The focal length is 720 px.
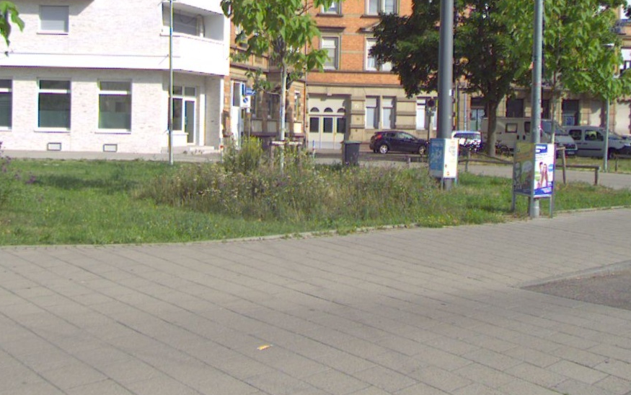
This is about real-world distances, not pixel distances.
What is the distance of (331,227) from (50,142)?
1015 inches

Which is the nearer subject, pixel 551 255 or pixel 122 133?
pixel 551 255

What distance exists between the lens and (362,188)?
11.8 meters

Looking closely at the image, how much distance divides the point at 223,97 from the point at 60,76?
808cm

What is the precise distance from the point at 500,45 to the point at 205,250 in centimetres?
2481

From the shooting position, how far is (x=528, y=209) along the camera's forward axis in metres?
13.3

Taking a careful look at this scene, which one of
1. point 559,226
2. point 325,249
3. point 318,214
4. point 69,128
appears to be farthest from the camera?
point 69,128

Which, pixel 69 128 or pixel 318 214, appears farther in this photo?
pixel 69 128

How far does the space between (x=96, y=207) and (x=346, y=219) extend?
383 centimetres

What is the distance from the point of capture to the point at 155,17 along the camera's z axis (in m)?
31.6

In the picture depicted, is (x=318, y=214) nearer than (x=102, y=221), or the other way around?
(x=102, y=221)

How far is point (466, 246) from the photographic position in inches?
360

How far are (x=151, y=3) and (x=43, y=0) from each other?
4.93 m

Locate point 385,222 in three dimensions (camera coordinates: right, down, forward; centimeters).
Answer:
(97, 33, 1046)

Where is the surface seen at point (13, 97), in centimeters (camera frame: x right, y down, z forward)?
(-1394, -438, 3142)

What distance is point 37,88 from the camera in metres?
31.7

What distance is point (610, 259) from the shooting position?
360 inches

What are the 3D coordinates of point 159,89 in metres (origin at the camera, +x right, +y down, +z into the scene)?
(-7.28, -4.80, 32.40)

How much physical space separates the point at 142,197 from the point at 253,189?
2.15 meters

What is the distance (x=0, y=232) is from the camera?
7.83m

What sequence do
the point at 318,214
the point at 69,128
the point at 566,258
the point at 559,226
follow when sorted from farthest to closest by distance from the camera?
1. the point at 69,128
2. the point at 559,226
3. the point at 318,214
4. the point at 566,258

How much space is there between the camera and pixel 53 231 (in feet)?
27.2

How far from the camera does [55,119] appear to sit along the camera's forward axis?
32028 mm
